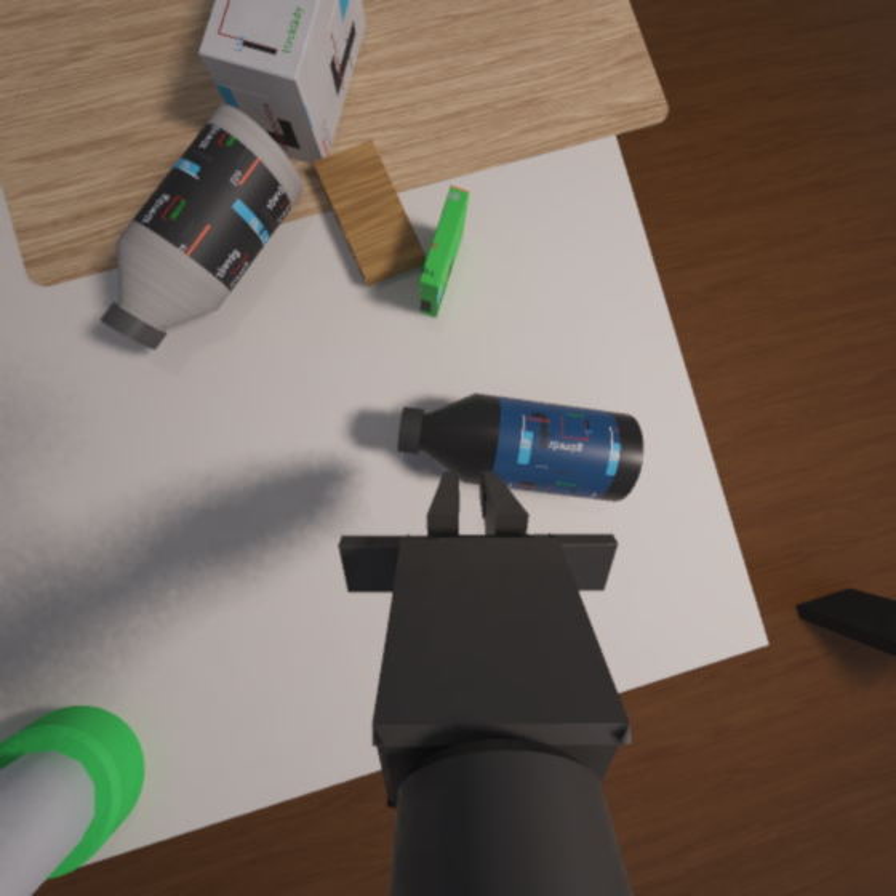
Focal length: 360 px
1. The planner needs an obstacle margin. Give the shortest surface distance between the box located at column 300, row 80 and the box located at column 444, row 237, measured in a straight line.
10.3 centimeters
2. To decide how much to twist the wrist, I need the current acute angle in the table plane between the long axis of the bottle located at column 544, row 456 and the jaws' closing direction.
8°
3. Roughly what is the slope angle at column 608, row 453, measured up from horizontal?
3°
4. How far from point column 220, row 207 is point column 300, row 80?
9.0 centimeters
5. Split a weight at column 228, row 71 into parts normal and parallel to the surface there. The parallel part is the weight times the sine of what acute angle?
90°
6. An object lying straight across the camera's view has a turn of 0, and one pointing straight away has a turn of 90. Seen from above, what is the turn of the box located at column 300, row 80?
76°
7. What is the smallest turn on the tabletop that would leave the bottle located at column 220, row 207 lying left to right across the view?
58°
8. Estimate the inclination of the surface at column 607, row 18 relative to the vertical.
90°
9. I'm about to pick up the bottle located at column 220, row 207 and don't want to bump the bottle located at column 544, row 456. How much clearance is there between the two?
14.2 centimeters
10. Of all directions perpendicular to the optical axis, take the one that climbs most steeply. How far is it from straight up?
85°
